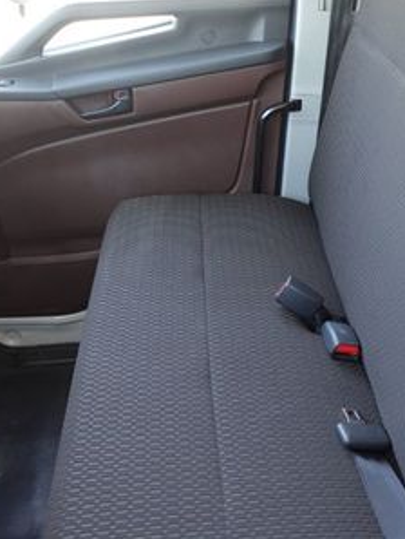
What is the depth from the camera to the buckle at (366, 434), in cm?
92.1
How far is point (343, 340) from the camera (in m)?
1.07
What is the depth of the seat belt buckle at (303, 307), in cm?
115.6
